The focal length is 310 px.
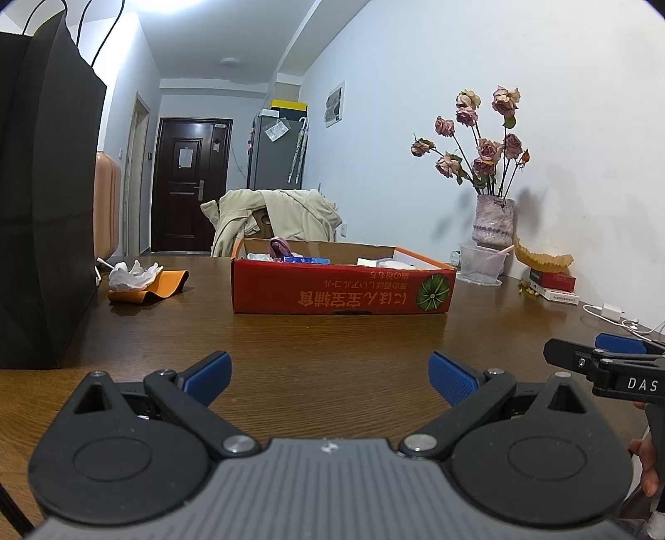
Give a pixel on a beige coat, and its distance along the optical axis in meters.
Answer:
(274, 216), 1.293 meters

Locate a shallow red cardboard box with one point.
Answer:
[341, 291]

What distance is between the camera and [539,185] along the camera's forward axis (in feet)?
2.532

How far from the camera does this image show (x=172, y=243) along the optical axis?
4.367 meters

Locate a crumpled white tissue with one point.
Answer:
(135,274)

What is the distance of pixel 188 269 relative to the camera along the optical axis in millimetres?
597

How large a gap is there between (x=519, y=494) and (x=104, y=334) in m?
0.376

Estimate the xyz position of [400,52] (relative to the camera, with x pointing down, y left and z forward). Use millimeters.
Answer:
(-1298, -397, 1419)

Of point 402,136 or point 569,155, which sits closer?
point 569,155

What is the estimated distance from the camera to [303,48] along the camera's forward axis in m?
2.657

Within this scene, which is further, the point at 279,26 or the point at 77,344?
the point at 279,26

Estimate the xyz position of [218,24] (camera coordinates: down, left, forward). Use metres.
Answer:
(-2.588, 1.157, 2.240)

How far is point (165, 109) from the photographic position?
3.784 metres

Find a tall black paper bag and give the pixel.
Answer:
[42,208]

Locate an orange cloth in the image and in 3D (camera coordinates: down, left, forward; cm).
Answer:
[164,287], at (1.6, 25.9, 43.4)

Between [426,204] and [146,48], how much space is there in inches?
142.21

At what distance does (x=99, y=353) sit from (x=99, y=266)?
38.0 cm

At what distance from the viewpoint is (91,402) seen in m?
0.068

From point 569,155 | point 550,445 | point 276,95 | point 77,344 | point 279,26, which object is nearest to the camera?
point 550,445

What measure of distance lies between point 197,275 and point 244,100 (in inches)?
184.60

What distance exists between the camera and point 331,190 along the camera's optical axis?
2.421 metres

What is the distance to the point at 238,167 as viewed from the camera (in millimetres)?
4499
